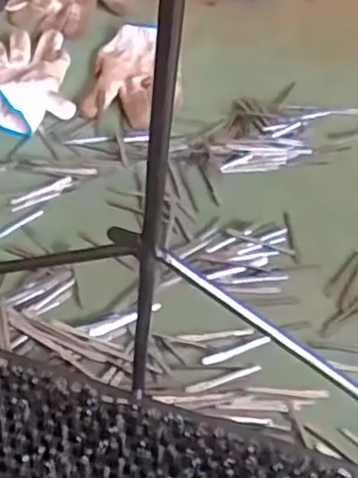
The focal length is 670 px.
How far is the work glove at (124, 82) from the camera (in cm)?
80.8
